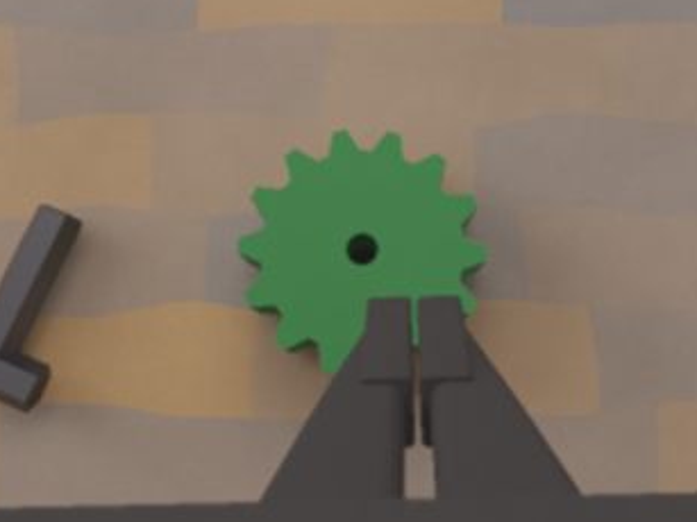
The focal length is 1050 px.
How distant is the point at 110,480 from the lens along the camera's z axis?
0.204m

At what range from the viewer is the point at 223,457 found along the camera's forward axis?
0.203 m

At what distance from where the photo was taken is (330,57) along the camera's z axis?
21.3 centimetres

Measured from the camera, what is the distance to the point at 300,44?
0.700 ft

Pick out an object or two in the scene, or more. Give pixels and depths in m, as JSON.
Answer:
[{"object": "hex key", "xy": [17, 314], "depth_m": 0.200}, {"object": "gear", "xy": [357, 216], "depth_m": 0.189}]

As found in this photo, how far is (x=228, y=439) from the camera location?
204 mm

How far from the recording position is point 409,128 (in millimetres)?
210

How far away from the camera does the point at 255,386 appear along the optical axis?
8.07 inches

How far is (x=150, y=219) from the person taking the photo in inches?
8.26
